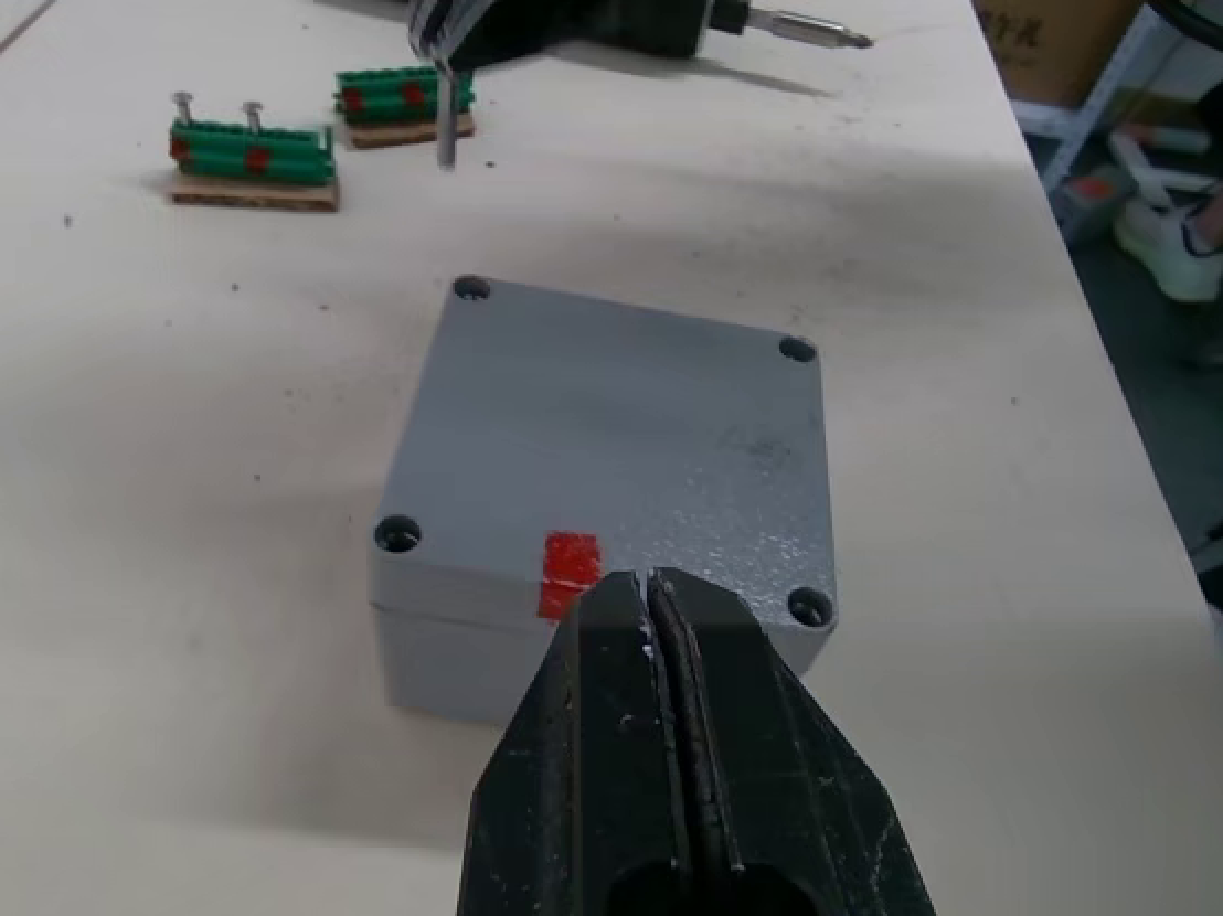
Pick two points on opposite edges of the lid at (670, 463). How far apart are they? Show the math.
True span ≈ 7.6 cm
Endpoints: (400, 444), (827, 475)
Span in pixels = sqrt((827 - 400)^2 + (475 - 444)^2) = 428 px
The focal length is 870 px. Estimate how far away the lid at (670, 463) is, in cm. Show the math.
Distance = focal length * true span / span in pixels = 870 * 7.6 / 428 = 15.4 cm
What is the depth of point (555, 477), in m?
0.147
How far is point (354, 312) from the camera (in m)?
0.242
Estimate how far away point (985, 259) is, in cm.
30.5
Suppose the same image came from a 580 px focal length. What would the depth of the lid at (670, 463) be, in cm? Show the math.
Distance = focal length * true span / span in pixels = 580 * 7.6 / 428 = 10.3 cm
